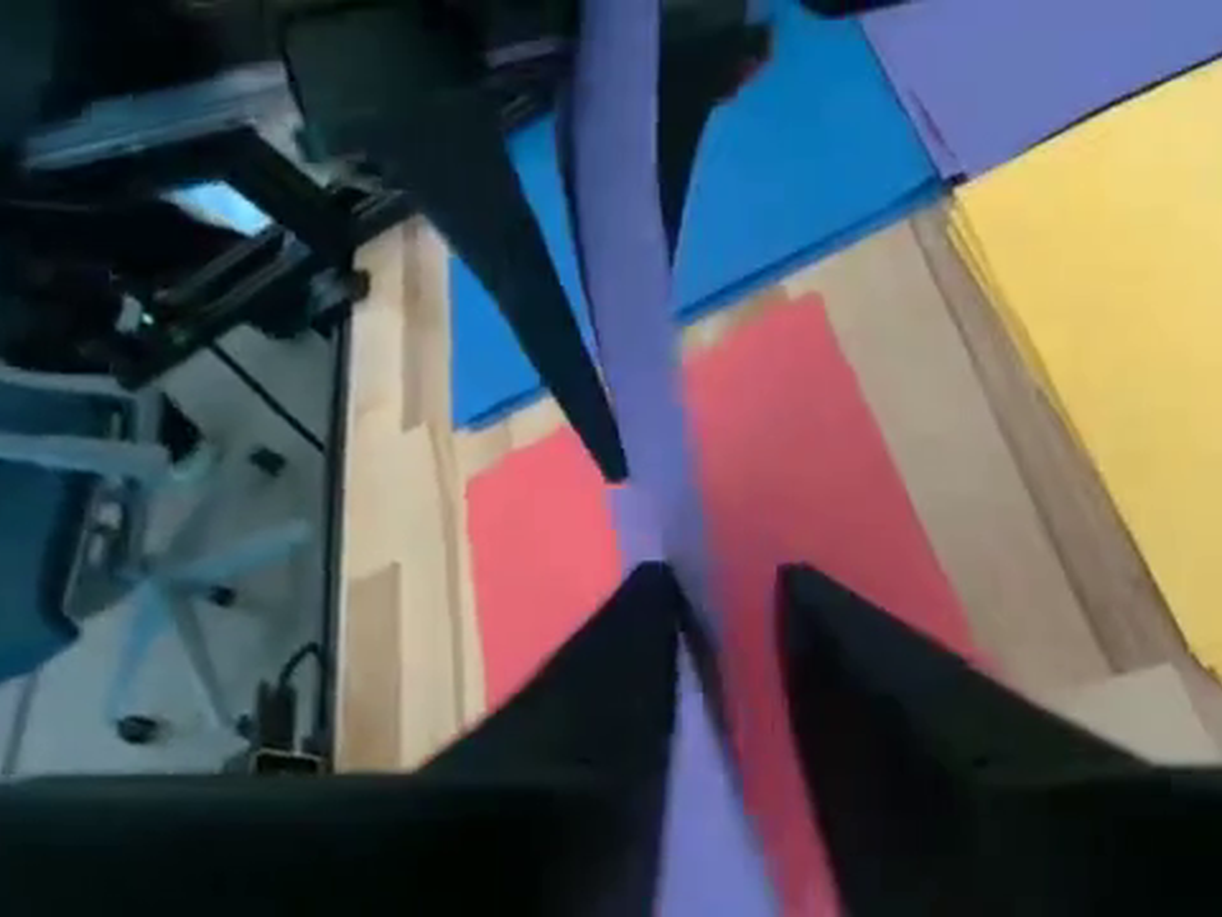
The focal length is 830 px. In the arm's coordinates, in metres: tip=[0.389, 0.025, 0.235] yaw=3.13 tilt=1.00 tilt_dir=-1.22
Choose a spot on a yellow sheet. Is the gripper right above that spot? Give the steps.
Yellow sheet: pixel (1218, 245)
Spot straight below the gripper: (1016, 821)
Gap right in the picture ≈ 0.124 m
Gap up in the picture ≈ 0.201 m
Picture right, in the arm's axes = (cos(yaw), sin(yaw)) = (cos(3.13), sin(3.13)) = (-1.000, 0.012)
Picture up, in the arm's axes = (-sin(yaw), cos(yaw)) = (-0.012, -1.000)
Move = gap right × picture right + gap up × picture up = 0.124 × (-1.000, 0.012) + 0.201 × (-0.012, -1.000) = (-0.126, -0.200) m
Goal = tip + move = (0.389, 0.025) + (-0.126, -0.200) = (0.263, -0.175) m
Length of the move = √((-0.126)² + (-0.200)²) = 0.236 m
Lined up (within 0.02 m)? 0.236 ≥ 0.02, so no
